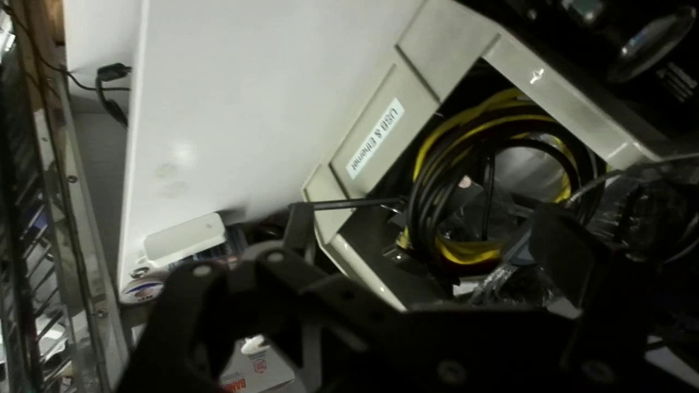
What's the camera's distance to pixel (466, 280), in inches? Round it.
12
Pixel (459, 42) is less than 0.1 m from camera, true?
no
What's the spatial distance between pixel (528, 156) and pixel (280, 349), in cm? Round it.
29
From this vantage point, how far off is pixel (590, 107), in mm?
186
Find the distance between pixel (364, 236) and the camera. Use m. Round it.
0.32
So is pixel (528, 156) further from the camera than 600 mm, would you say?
no
